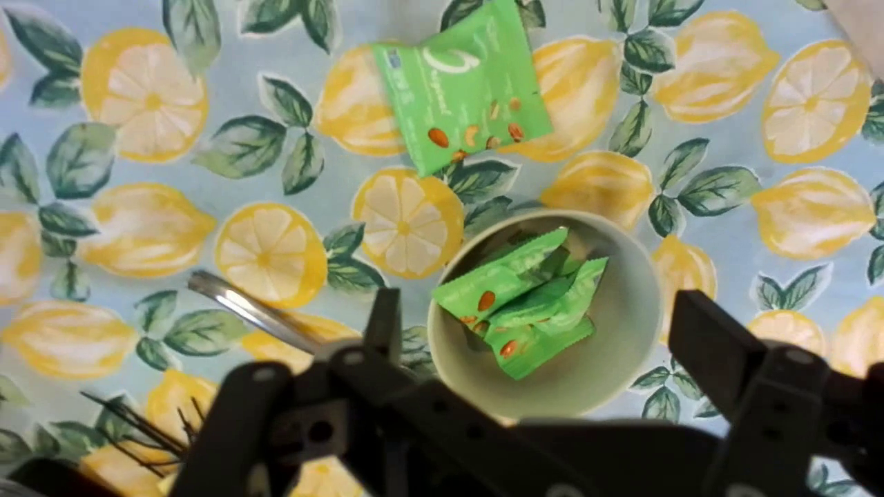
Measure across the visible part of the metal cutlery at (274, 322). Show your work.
Physical size ~ 10.3 cm
Edge pixels: (191, 276), (322, 349)
Apparent size = sqrt((322 - 191)**2 + (349 - 276)**2) = 150 px
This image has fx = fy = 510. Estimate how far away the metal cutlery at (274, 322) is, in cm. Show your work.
Distance = focal length * physical size / apparent size = 510 * 10.3 / 150 = 35.0 cm
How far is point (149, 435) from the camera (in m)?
0.391
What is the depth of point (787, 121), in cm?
33.6
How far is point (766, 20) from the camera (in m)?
0.312
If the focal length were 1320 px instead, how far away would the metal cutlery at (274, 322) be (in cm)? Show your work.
Distance = focal length * physical size / apparent size = 1320 * 10.3 / 150 = 90.6 cm
